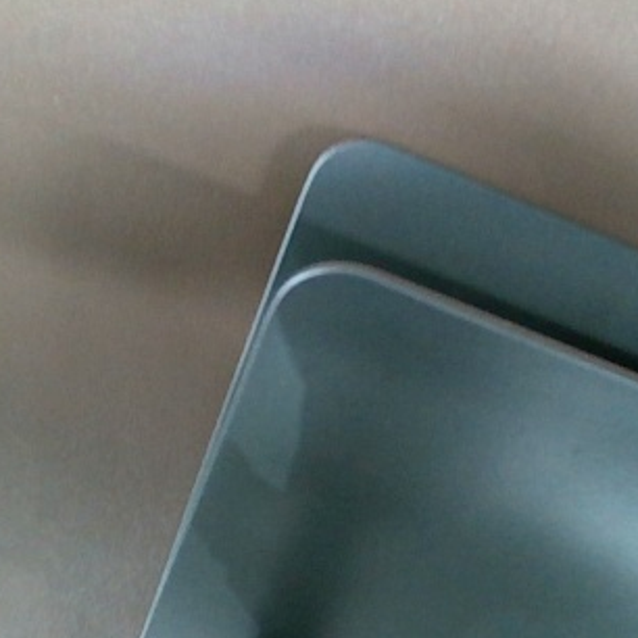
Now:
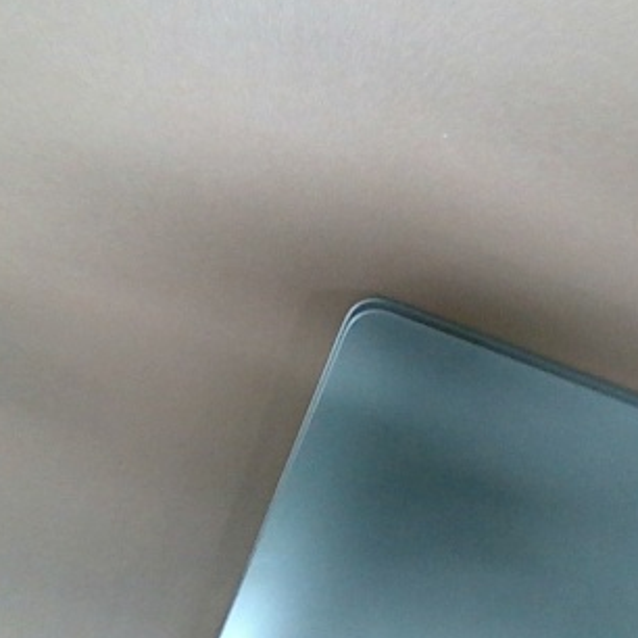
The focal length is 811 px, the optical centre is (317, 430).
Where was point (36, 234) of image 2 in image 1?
out of view
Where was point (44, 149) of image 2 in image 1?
out of view
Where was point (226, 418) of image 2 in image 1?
[108, 357]
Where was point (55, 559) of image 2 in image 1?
out of view
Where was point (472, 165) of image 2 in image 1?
out of view
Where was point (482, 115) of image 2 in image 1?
out of view
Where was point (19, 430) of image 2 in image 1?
out of view
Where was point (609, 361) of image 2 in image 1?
out of view
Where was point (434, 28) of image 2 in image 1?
out of view
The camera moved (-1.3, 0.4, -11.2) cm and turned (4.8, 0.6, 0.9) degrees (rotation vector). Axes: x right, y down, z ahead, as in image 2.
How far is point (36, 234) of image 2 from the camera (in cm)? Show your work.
Same point in image 1: out of view, so can't triangulate
Depth: about 25.1 cm
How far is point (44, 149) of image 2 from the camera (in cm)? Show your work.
Same point in image 1: out of view, so can't triangulate
Depth: about 24.1 cm
